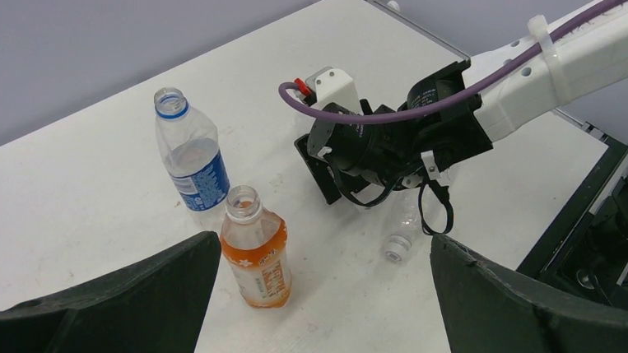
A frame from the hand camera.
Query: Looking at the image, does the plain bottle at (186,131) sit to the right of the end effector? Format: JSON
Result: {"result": false}
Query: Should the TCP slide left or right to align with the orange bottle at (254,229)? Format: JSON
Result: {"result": "left"}
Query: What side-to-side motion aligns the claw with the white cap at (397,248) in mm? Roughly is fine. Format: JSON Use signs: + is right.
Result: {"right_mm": 85}
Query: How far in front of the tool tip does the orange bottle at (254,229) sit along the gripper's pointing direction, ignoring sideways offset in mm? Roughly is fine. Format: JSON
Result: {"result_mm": 93}
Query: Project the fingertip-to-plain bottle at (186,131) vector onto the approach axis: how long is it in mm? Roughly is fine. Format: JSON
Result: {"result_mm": 198}
